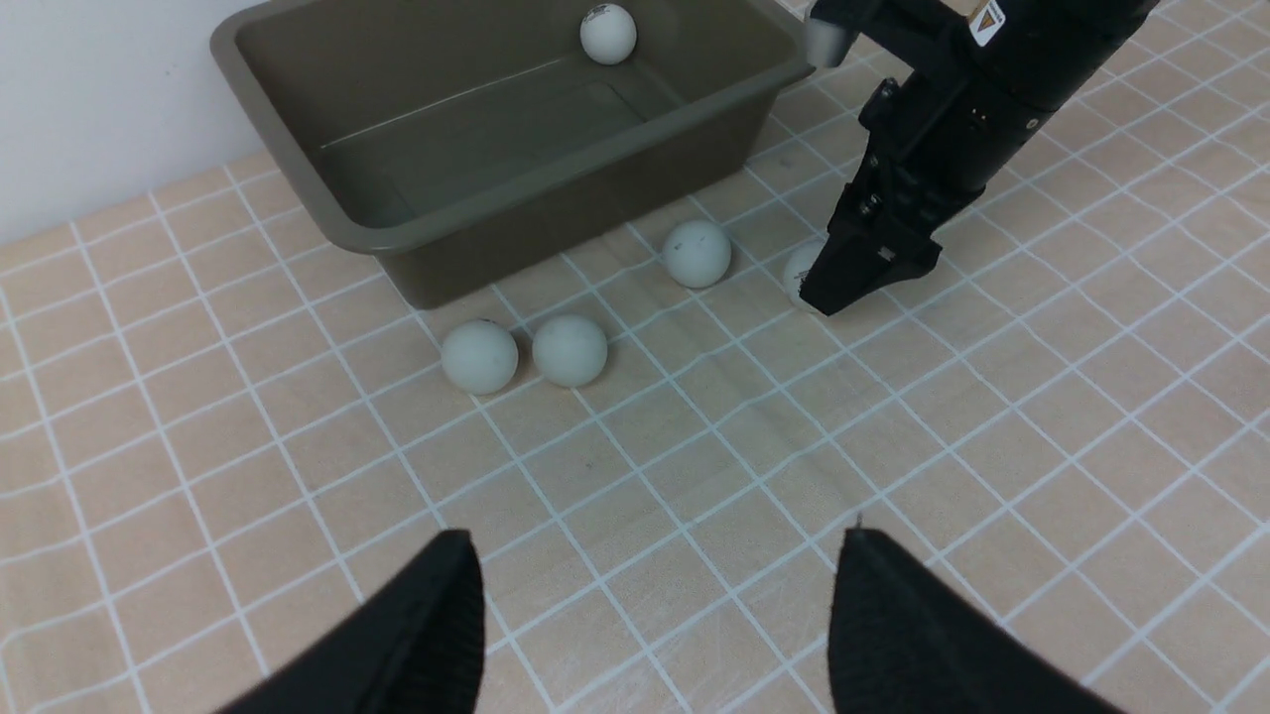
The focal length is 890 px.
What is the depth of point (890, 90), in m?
0.43
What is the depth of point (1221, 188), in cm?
59.1
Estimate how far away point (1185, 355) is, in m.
0.51
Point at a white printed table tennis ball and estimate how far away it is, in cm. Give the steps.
Pixel: (478, 348)
Endpoints: (453, 330), (506, 383)
Size in the image = √((506 - 453)² + (383 - 330)²) = 75 px
True size ≈ 3.9 cm
Distance = focal length · true size / size in the image = 890 · 3.9 / 75 = 46.3 cm
